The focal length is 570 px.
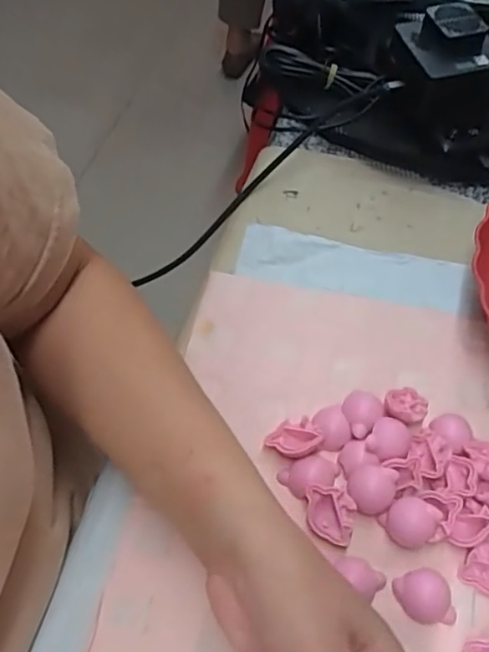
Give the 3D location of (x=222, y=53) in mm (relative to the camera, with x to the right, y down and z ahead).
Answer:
(-55, -781, 1695)

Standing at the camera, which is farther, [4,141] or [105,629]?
[105,629]

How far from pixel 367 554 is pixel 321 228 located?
25.3cm

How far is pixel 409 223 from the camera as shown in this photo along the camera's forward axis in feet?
1.517

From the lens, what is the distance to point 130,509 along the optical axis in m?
0.344

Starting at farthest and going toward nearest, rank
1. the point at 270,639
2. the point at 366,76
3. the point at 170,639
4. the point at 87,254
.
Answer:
the point at 366,76 → the point at 87,254 → the point at 170,639 → the point at 270,639

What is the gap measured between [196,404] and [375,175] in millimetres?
286

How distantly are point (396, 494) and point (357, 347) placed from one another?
4.41 inches

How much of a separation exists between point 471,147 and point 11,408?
421mm

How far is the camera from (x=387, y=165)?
0.487 meters

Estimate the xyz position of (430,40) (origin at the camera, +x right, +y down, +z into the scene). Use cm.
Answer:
(15.6, -23.7, 47.0)

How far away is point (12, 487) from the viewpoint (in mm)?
266

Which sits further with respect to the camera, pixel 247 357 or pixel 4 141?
pixel 247 357

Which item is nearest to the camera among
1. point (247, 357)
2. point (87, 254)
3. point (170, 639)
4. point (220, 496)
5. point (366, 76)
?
point (220, 496)

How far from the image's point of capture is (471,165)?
19.00 inches

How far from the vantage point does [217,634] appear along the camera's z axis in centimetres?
31.0

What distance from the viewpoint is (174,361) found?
33.6cm

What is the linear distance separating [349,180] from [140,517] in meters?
0.320

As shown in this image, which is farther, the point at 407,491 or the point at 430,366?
the point at 430,366

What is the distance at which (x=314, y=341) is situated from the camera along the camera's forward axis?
41.2 cm

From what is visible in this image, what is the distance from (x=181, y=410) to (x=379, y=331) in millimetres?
173

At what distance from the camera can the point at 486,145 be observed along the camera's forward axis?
1.618 feet

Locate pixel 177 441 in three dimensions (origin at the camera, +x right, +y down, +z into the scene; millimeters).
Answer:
(-33, 60, 299)
